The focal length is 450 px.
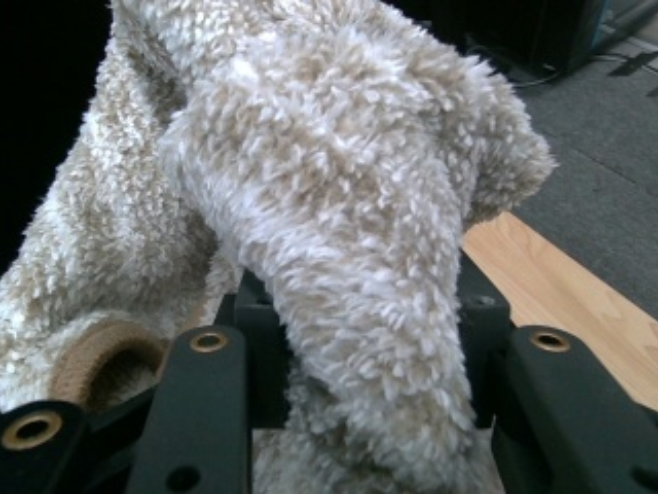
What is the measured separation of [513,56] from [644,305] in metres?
0.893

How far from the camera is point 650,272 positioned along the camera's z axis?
107.1 cm

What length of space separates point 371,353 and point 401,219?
21mm

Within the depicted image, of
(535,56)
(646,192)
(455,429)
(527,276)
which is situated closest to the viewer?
(455,429)

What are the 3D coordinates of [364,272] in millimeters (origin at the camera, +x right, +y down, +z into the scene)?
(6, 4, 70)

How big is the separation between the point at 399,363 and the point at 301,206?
29mm

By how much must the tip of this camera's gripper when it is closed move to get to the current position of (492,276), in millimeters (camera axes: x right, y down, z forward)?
(154, 23, 329)

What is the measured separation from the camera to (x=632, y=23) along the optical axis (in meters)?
1.483

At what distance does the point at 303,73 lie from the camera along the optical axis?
3.03 inches

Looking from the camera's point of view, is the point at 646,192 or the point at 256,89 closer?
the point at 256,89

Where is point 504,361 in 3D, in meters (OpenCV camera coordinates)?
(0.028, 0.018, 0.073)

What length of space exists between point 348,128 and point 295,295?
0.094 ft

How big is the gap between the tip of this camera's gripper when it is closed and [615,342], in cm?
37.3

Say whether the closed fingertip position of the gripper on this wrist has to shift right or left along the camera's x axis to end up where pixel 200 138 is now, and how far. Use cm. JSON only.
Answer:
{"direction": "left", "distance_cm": 2.8}

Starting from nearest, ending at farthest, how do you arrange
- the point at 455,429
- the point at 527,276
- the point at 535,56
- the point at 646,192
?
the point at 455,429 < the point at 527,276 < the point at 646,192 < the point at 535,56

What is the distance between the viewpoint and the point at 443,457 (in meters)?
0.068

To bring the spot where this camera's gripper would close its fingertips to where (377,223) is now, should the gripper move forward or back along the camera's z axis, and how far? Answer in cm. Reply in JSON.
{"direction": "back", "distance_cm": 4.1}

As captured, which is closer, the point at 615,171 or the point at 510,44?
the point at 615,171

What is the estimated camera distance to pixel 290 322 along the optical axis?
72mm

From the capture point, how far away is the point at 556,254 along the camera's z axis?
44.3 cm

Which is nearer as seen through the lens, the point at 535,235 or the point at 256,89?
the point at 256,89

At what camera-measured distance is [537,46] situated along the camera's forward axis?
1.382 meters

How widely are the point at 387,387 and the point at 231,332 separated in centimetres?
2.7

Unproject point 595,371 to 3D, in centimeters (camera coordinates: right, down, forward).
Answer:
(3.8, 1.8, 6.5)

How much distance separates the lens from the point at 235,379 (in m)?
0.062

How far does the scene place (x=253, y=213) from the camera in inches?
2.93

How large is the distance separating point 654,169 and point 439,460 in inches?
57.41
